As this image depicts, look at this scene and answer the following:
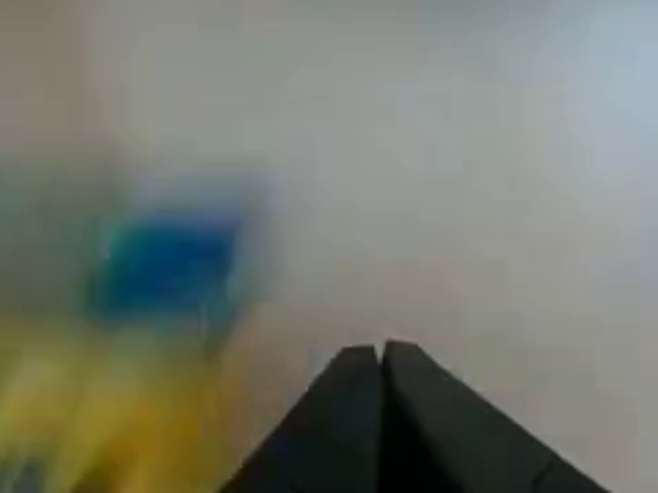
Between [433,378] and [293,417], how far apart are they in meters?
0.017

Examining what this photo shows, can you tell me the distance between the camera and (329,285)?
0.119m

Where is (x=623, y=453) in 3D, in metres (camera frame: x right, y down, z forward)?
(0.037, 0.026, 0.116)

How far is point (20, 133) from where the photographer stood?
124 millimetres

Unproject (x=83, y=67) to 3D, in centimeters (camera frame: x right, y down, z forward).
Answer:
(-3.5, -2.5, 12.4)

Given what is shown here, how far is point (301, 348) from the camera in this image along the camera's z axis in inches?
4.70

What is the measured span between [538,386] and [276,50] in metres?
0.056

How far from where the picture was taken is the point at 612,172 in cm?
11.6

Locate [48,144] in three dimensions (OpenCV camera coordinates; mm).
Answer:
(-40, -14, 124)

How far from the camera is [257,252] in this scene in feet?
0.394

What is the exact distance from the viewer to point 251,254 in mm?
120

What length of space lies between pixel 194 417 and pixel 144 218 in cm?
2.8

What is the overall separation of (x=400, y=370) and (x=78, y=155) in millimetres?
57

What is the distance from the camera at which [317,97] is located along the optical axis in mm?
120

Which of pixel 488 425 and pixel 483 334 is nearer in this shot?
pixel 488 425

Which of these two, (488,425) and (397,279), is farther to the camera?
(397,279)

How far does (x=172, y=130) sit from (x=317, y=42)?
23mm

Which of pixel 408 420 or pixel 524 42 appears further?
pixel 524 42

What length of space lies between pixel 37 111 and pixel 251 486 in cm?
7.5

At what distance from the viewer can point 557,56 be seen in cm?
11.6

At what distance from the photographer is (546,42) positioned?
11.6 centimetres
